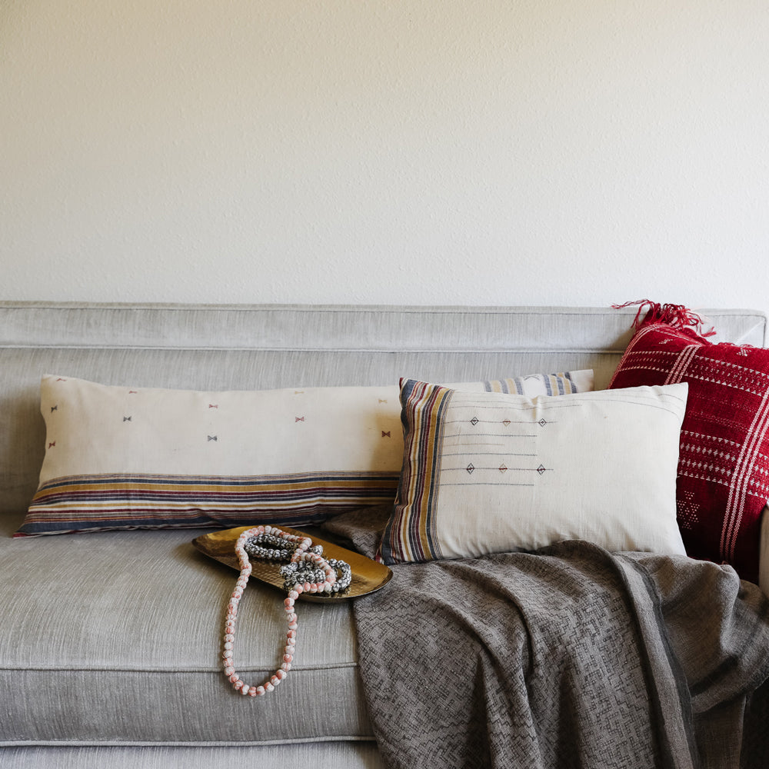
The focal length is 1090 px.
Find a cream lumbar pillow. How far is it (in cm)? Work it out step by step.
Location: (221, 451)
Edges: (41, 471), (590, 386)
Span in pixels = sqrt((590 - 41)**2 + (471 - 386)**2) = 556 px
Real span ~ 108.2 cm
Distance = focal length * real span / span in pixels = 1090 * 108.2 / 556 = 212.1 cm
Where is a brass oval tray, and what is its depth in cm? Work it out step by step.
Location: (272, 574)
Edges: (192, 543), (389, 580)
Span in pixels = sqrt((389 - 192)**2 + (580 - 543)**2) = 200 px
Real span ~ 34.6 cm
Distance = focal length * real span / span in pixels = 1090 * 34.6 / 200 = 188.6 cm
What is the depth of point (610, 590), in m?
1.718
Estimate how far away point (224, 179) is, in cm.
247.7
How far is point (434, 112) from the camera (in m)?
2.460
